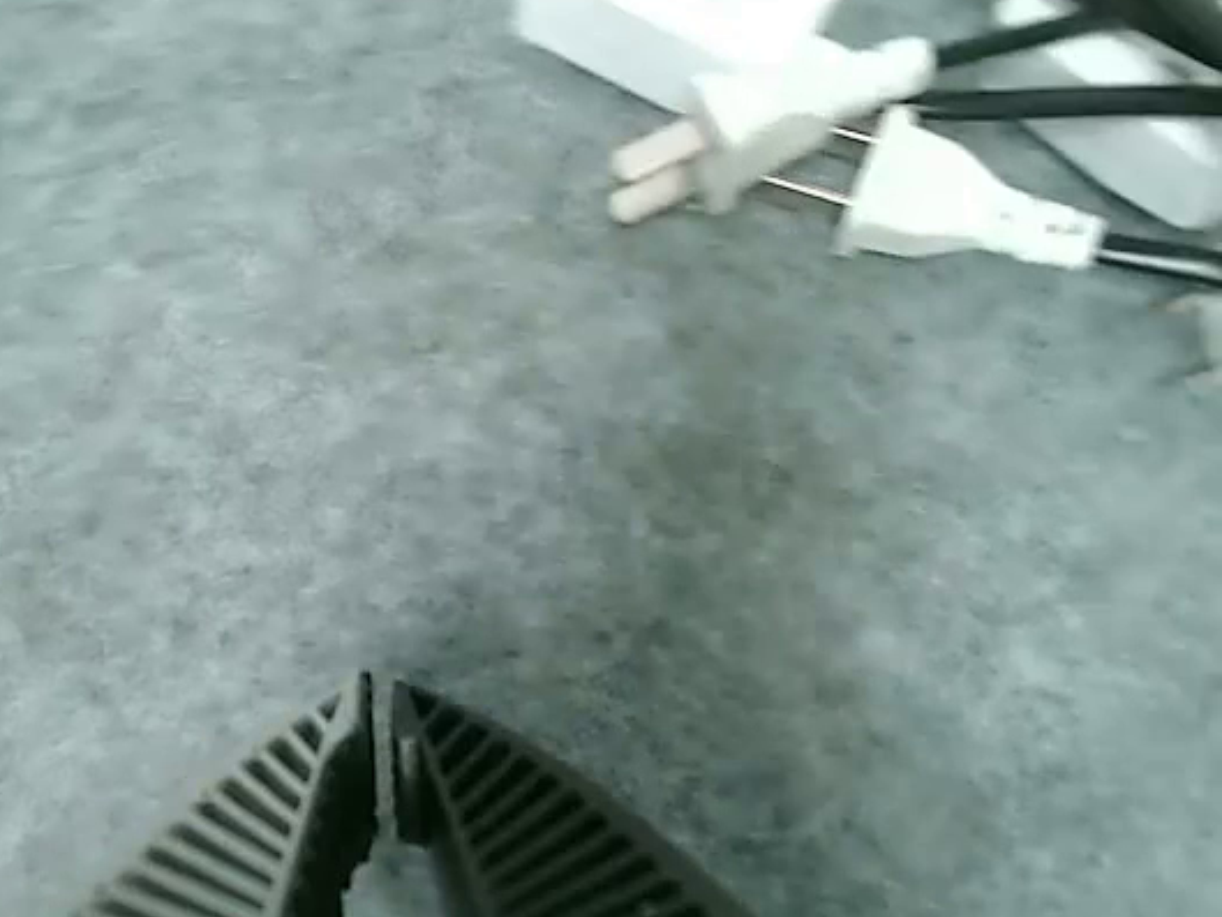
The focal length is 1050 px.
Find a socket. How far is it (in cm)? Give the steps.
Location: (668, 12)
Endpoints: (525, 39), (802, 39)
Apparent size = 802 - 525 = 277 px
True size ≈ 4.1 cm
Depth = focal length * true size / apparent size = 1050 * 4.1 / 277 = 15.5 cm
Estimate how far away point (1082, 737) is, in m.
0.147
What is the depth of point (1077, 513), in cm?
15.0
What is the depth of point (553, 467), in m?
0.150
